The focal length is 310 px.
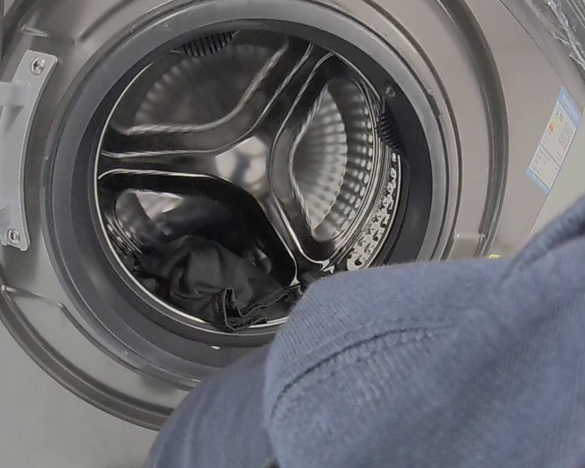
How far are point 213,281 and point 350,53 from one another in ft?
0.931

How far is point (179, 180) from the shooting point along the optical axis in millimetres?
475

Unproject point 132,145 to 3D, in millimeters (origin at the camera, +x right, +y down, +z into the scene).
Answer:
(-247, -134, 442)

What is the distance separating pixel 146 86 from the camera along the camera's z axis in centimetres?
42.4

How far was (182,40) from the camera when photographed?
0.573ft

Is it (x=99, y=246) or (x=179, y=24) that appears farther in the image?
(x=99, y=246)

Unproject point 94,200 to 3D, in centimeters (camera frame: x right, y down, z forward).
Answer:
(-16.9, -2.9, 24.1)

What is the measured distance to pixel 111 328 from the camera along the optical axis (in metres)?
0.227

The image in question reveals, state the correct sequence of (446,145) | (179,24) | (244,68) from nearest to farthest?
(179,24) < (446,145) < (244,68)

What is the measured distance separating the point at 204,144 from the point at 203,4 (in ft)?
1.002

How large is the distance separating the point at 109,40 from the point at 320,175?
41.9 centimetres

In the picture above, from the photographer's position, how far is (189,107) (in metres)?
0.440

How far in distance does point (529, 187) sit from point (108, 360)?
1.463 ft

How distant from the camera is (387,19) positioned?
7.35 inches

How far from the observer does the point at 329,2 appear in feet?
0.565

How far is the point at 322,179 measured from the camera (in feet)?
1.798

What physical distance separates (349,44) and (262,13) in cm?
6.1

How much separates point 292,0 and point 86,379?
1.108 ft

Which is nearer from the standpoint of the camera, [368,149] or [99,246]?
[99,246]

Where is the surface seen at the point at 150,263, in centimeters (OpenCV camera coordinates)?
(-21.0, 4.2, 43.8)

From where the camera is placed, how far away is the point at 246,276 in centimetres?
39.8

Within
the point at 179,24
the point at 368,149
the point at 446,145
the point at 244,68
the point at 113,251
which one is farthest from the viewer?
the point at 368,149

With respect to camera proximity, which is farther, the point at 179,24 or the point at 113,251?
the point at 113,251
